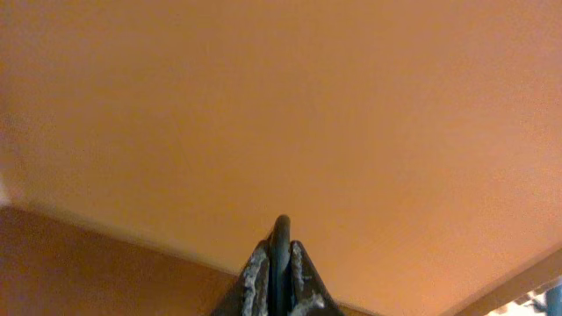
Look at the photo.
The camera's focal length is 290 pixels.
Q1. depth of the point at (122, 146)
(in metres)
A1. 0.400

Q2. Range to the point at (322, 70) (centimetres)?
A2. 30.6

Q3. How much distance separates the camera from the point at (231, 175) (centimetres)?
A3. 40.7

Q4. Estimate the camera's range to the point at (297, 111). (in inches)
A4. 13.3

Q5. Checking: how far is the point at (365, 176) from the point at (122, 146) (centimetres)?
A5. 33.9

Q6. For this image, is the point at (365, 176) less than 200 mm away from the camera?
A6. No.

